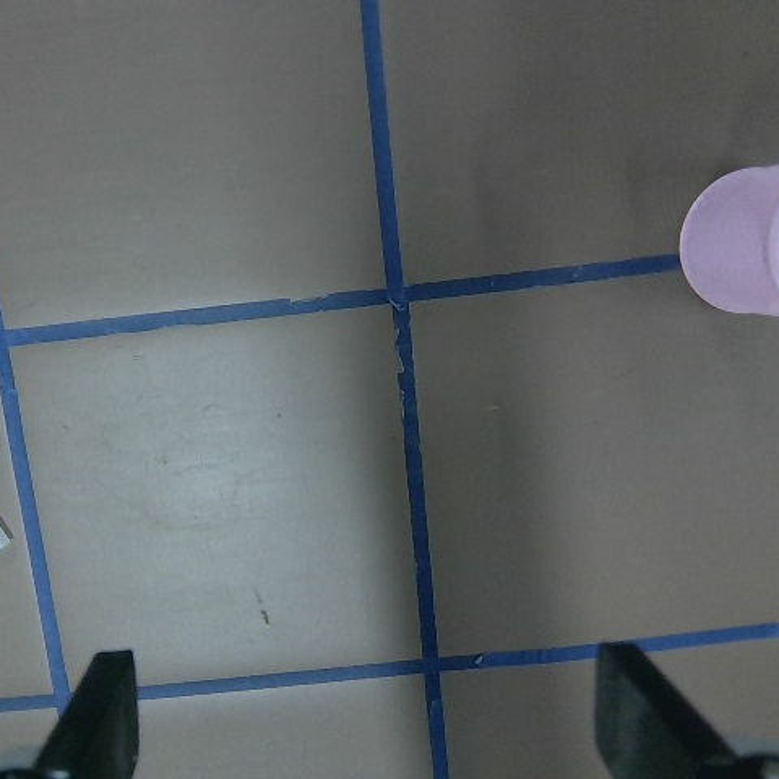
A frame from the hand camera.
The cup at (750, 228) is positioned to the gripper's right.
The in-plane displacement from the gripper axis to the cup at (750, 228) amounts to 20 cm to the right and 11 cm up.
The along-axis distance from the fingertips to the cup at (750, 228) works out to 21 cm.
